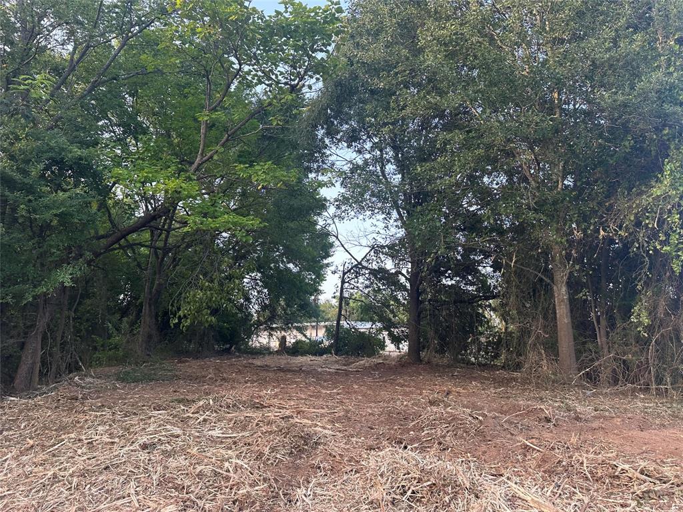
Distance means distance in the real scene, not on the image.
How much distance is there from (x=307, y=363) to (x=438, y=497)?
32.5ft

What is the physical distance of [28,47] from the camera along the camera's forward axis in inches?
319

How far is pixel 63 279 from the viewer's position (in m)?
6.98

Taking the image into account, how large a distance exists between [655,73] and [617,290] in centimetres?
397

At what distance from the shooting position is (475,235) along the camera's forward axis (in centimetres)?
991

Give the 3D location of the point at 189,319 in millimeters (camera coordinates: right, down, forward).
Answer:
(-2727, 1140, 9055)

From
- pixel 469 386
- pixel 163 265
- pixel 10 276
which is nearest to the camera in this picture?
pixel 10 276

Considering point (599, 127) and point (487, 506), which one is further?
point (599, 127)

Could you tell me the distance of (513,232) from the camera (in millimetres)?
9398

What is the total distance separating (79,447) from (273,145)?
923 centimetres

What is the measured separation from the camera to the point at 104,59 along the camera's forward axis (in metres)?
9.58

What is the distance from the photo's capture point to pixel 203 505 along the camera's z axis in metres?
3.61

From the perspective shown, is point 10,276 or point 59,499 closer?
point 59,499

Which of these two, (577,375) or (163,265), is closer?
(577,375)

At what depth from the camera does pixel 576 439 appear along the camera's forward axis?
15.7 feet

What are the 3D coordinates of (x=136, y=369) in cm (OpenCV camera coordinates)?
(-398, 220, 983)

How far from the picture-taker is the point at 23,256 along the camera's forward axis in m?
7.05

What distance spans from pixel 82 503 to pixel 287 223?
9.59 metres

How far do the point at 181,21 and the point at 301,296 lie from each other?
34.4 feet

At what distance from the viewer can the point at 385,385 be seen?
857cm

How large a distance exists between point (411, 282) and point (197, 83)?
6.77 metres

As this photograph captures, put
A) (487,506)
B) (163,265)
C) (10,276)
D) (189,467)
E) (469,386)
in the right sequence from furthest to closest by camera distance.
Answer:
1. (163,265)
2. (469,386)
3. (10,276)
4. (189,467)
5. (487,506)

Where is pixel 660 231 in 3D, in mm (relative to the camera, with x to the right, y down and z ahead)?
(4723, -370, 7488)
